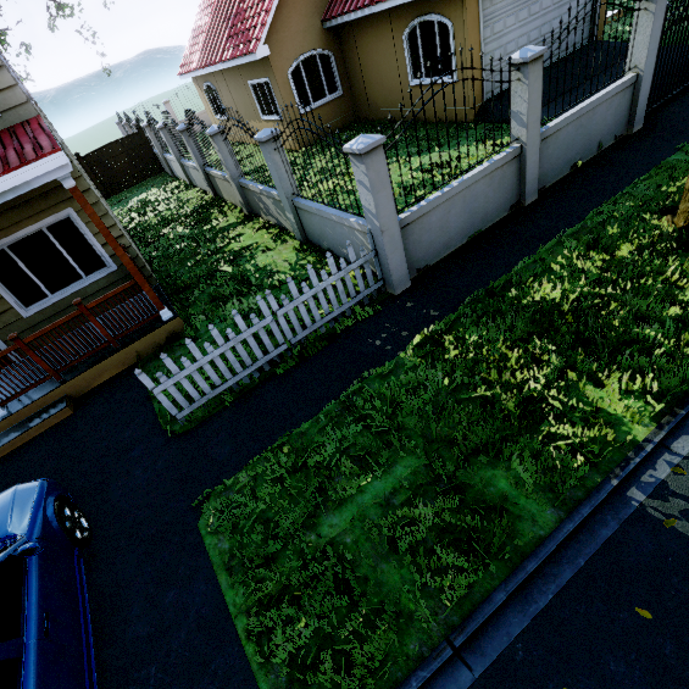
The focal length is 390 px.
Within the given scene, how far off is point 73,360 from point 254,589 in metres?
5.49

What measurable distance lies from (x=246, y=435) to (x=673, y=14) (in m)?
11.3

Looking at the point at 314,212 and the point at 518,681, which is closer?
the point at 518,681

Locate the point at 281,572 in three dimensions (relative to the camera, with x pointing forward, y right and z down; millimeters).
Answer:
(3929, -651, 2330)

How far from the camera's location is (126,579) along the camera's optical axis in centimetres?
427

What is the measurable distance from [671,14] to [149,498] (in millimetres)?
12670

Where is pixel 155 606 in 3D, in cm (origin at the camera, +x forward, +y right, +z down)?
(398, -198, 274)

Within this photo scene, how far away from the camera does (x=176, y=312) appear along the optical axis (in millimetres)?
7550

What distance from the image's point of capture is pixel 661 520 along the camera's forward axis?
3478mm

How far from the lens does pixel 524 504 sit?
12.6ft

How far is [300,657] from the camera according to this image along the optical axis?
3.39 meters

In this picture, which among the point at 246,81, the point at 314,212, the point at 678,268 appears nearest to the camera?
the point at 678,268

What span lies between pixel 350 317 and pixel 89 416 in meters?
4.77

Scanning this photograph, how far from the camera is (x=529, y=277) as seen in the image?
6.16 m

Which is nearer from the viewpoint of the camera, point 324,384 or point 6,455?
point 324,384

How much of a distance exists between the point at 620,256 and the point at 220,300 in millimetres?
7042

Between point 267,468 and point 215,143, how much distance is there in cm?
905

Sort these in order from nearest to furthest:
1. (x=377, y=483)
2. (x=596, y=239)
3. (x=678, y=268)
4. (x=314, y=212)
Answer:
(x=377, y=483)
(x=678, y=268)
(x=596, y=239)
(x=314, y=212)

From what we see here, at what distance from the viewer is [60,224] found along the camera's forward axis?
7.46 m

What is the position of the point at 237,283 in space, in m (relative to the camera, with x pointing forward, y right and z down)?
(8.54, -2.37, -1.33)

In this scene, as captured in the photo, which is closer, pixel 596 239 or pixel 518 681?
pixel 518 681

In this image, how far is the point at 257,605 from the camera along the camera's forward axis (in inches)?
148

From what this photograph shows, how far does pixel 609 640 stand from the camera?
118 inches
